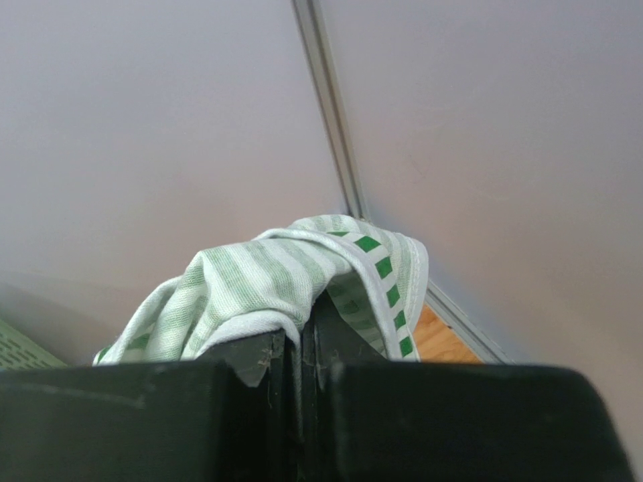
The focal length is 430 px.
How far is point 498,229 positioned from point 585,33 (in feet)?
0.757

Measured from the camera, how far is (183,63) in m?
0.554

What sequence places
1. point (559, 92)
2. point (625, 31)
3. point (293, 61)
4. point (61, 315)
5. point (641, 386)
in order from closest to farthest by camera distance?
point (625, 31), point (559, 92), point (641, 386), point (293, 61), point (61, 315)

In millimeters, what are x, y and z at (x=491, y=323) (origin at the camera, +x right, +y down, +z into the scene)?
(228, 111, 592)

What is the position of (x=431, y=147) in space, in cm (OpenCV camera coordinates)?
(12.8, -11.0, 51.3)

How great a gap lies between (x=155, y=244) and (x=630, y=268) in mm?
611

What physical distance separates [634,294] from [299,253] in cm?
35.4

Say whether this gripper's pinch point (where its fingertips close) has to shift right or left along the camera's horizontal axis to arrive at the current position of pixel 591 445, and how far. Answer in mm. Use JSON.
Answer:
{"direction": "right", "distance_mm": 27}

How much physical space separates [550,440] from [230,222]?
72.5cm

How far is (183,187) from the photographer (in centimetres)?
65.3

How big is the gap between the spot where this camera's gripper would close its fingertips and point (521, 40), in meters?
0.285

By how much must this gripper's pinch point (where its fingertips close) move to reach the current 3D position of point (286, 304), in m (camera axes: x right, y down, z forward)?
(0.000, -0.002, -0.051)

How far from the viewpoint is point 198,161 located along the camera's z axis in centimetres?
64.3

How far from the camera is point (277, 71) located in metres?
0.624

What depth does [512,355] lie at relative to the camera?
0.583 m

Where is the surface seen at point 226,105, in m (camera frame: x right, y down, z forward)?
(-0.137, -0.196, 0.616)

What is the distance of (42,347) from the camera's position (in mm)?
685

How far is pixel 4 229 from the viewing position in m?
0.555

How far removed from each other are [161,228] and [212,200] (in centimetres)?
9.3

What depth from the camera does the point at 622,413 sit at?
437 millimetres

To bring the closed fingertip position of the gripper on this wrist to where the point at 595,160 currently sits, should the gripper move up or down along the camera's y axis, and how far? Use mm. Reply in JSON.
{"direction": "up", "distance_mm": 75}

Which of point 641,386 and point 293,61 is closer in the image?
point 641,386

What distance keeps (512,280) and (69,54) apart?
57.4 cm

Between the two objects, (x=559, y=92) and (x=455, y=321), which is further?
(x=455, y=321)

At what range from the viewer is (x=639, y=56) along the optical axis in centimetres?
25.7

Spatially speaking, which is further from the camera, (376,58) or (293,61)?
(293,61)

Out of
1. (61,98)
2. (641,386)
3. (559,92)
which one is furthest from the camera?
(61,98)
